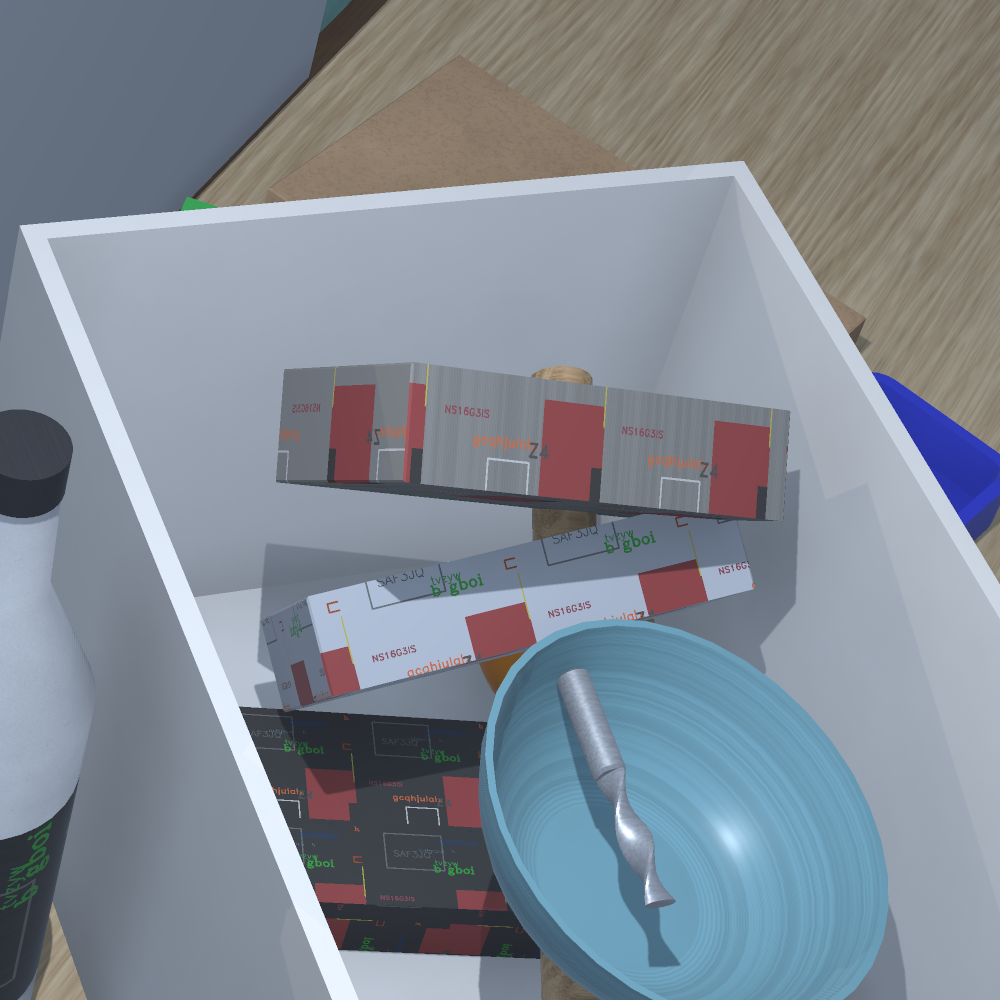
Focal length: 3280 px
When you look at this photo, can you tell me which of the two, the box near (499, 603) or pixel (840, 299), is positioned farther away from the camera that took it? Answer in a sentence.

Pixel (840, 299) is the farther one.

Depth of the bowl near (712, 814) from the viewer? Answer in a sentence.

The depth is 4.0 ft.

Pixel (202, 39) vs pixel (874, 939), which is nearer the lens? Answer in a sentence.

The nearer one is pixel (874, 939).

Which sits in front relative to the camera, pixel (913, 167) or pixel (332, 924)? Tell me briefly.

Pixel (332, 924), by the look of it.

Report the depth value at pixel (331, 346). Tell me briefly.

Approximately 4.2 ft.

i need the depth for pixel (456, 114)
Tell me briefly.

Close to 5.2 ft.

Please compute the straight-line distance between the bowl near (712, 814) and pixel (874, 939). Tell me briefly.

About 0.3 ft apart.

